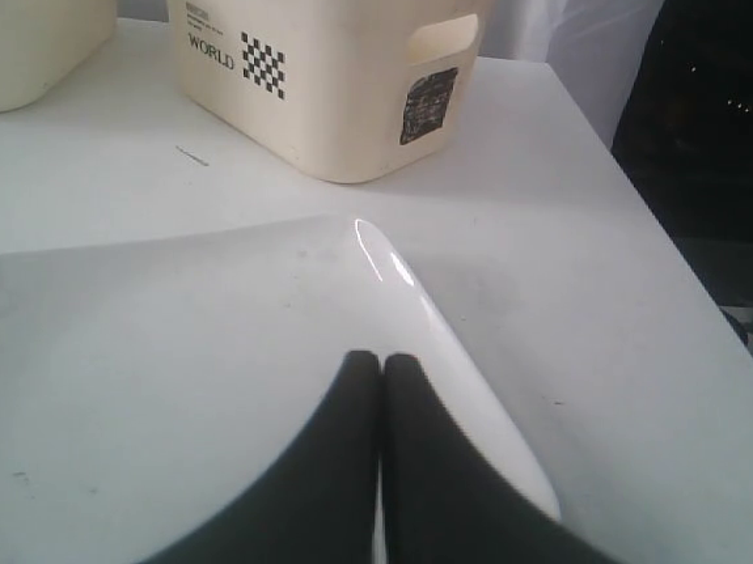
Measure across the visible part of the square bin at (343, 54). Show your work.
Actual span ≈ 24.4 cm
Edge pixels: (176, 60), (476, 60)
Apparent span = 476 − 176 = 300 px
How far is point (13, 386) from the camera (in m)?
0.300
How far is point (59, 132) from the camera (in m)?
0.494
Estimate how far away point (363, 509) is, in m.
0.069
